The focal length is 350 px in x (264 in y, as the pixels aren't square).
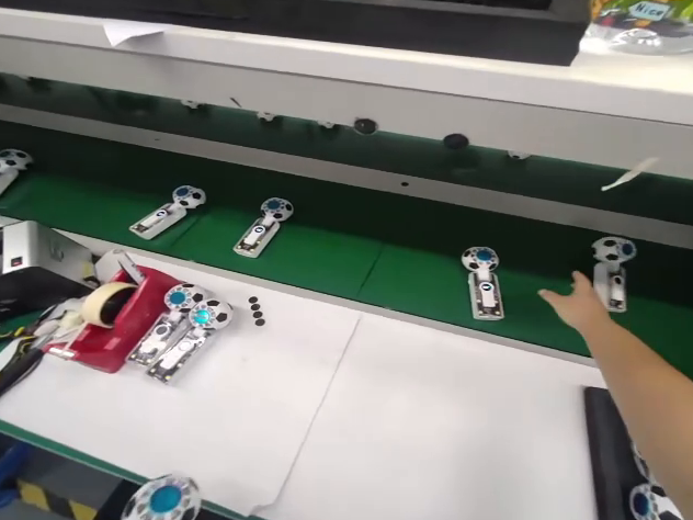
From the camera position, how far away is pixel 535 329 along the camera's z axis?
0.585 m

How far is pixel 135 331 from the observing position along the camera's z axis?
0.582 meters

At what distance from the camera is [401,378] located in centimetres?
54.2

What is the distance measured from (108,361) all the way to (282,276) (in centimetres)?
31.6

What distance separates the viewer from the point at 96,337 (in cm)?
55.9

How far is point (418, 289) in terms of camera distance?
644 mm

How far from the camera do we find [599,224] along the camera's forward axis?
73.2cm

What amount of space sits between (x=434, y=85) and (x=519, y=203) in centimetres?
67.8

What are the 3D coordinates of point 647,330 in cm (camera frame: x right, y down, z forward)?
(58.8, 18.1, 66.2)

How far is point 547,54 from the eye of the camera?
161mm

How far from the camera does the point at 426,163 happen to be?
1.102 m

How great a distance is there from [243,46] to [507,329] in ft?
2.004

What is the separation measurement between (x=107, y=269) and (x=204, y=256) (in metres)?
0.182

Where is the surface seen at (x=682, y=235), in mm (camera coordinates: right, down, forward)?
(725, -72, 709)

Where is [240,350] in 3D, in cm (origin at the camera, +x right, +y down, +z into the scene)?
(-17.1, 19.4, 58.5)

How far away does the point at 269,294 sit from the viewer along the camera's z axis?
64.8 centimetres

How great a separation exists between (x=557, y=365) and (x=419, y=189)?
53.3 centimetres
